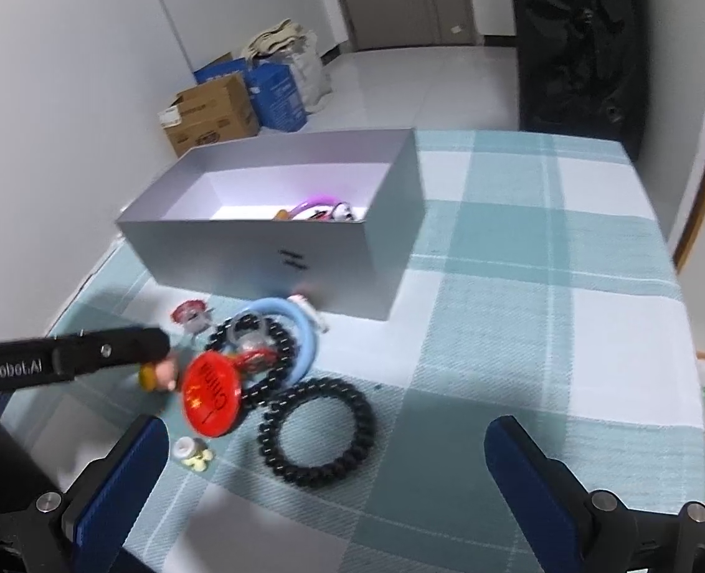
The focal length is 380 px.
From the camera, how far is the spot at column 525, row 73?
0.43 m
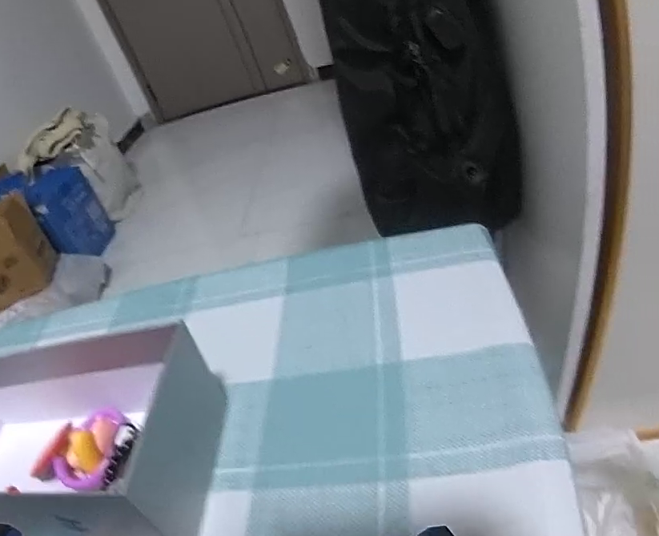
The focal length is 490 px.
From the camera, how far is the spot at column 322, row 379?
0.26 m
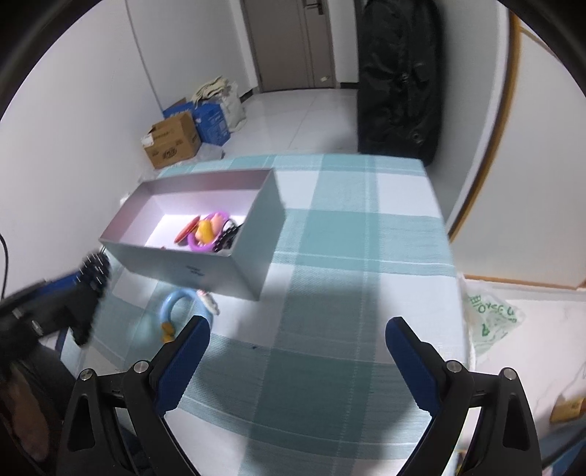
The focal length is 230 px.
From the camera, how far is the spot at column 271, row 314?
0.17 m
